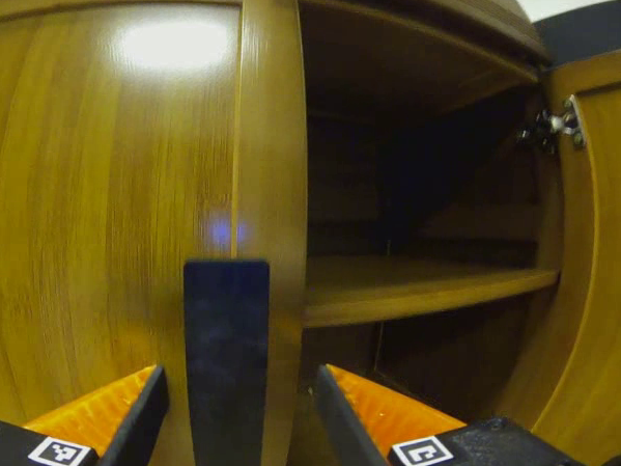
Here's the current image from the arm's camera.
Please report the distance between the lens and the spot at column 63, row 221. Answer in millimeters.
110 millimeters

I'm wondering how far the spot at column 494, row 92 is from the spot at column 82, row 246. Answer in millimeters.
389 millimeters

Order the spot at column 494, row 92 and the spot at column 82, row 246 by distance to the camera: which is closest?
the spot at column 82, row 246

what is distance between the spot at column 91, row 111 and the spot at column 434, row 106
Answer in millimeters.
373 millimeters

What's the z-distance of the spot at column 434, row 106 from the camera in millimeters?
363 millimeters

